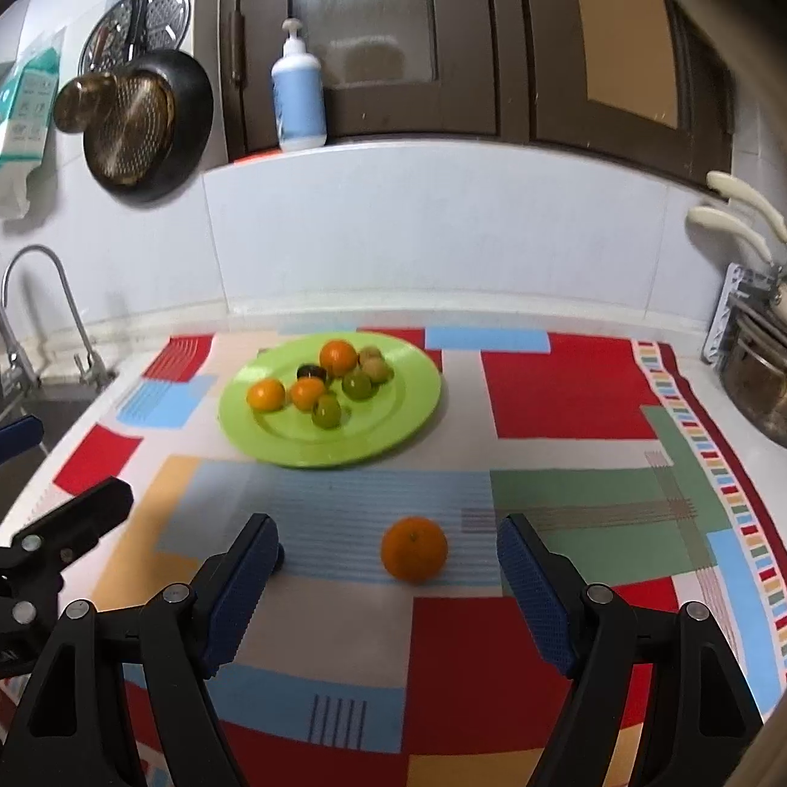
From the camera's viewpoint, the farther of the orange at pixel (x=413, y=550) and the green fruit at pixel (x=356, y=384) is the green fruit.
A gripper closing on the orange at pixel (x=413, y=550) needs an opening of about 4.1 centimetres.
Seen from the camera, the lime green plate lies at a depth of 32.2 centimetres.
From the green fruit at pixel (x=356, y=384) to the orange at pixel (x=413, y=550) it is 19.1 centimetres.
